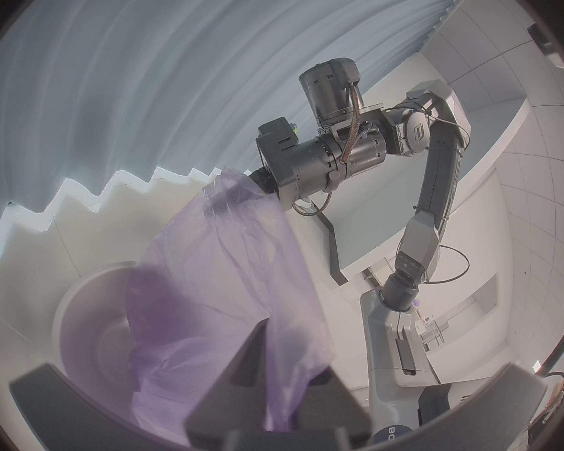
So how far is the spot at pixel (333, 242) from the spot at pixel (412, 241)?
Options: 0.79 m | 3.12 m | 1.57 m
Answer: 1.57 m
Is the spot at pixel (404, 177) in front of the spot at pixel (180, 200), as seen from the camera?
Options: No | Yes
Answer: No
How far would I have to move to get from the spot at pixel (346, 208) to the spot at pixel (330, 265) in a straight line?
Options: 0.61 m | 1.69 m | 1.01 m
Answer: 1.01 m
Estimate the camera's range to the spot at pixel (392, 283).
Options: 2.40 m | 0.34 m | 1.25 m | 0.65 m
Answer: 0.34 m
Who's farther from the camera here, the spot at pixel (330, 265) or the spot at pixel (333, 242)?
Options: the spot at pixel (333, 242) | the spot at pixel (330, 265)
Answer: the spot at pixel (333, 242)
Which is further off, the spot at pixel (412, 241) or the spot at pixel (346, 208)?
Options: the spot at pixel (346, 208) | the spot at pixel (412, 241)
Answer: the spot at pixel (346, 208)
